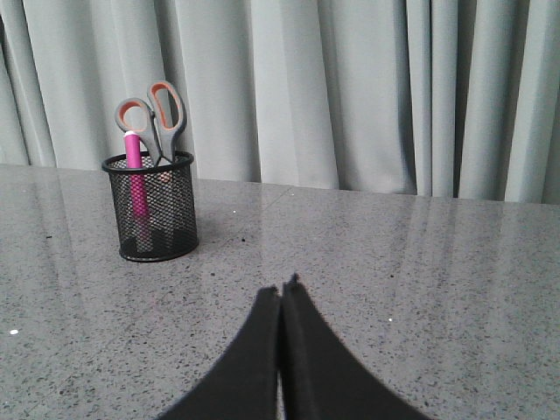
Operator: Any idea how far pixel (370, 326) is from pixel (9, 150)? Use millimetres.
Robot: 850
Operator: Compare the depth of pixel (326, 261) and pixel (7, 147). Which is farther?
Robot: pixel (7, 147)
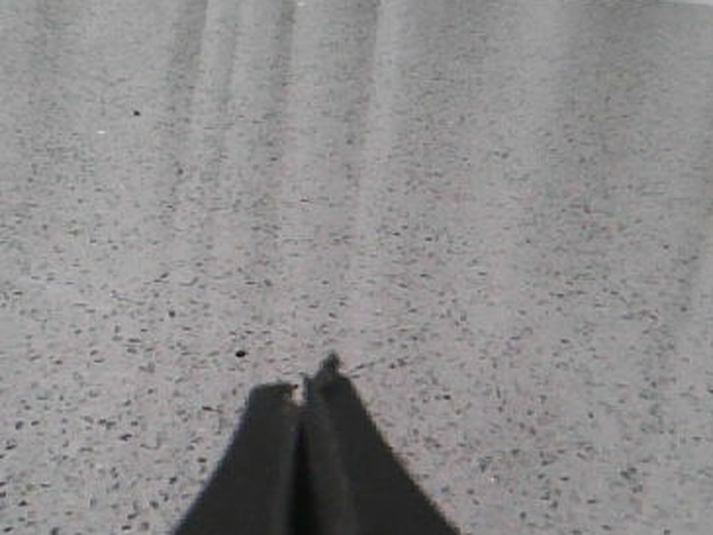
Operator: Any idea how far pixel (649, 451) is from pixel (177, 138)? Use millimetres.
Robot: 223
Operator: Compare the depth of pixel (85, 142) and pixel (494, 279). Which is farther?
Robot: pixel (85, 142)
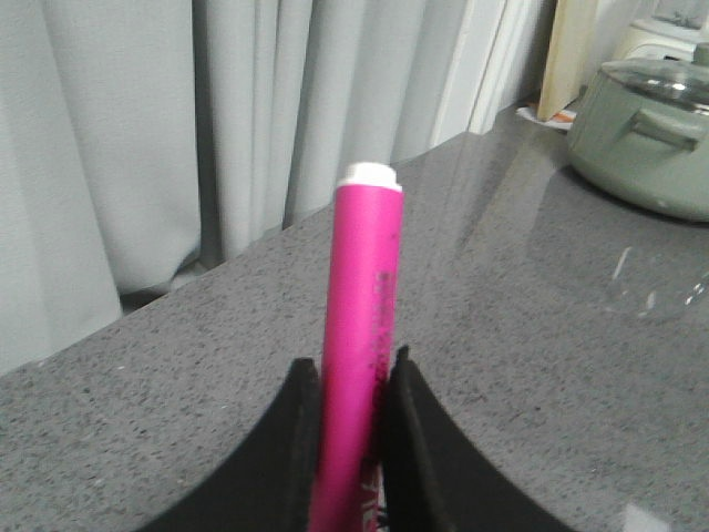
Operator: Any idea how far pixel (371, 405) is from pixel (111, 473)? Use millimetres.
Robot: 221
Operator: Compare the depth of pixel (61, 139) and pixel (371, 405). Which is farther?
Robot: pixel (61, 139)
